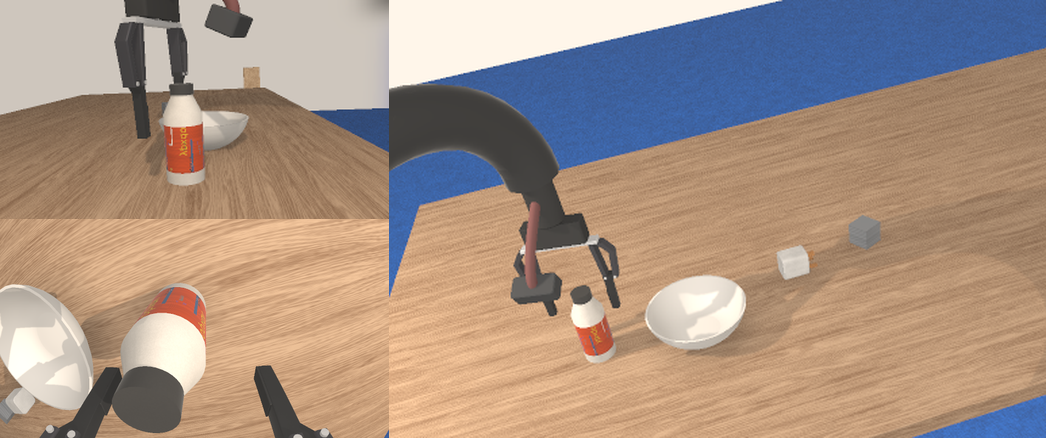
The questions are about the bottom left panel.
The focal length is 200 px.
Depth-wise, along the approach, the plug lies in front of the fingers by 50 millimeters.
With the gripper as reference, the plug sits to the left.
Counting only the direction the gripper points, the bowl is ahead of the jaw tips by 73 millimeters.
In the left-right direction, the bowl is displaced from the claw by 195 millimeters left.
